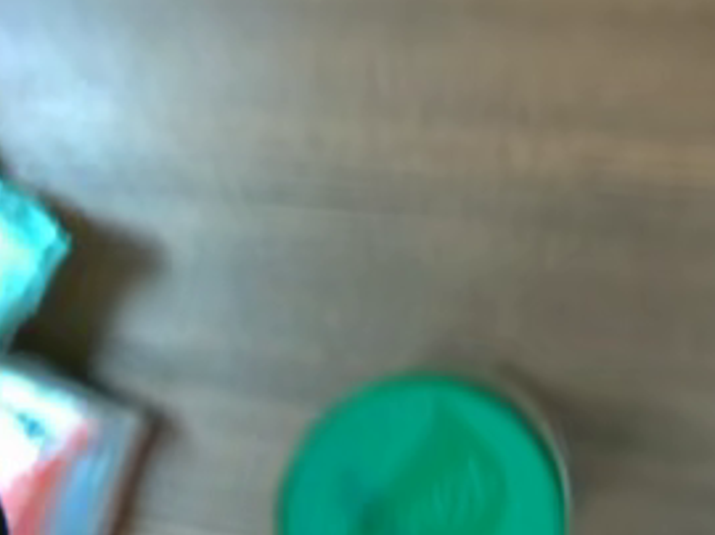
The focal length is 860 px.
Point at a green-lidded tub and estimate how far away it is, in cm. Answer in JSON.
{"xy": [422, 491], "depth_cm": 18.3}
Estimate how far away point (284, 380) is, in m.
0.284
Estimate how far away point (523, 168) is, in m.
0.280
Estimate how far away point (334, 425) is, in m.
0.191
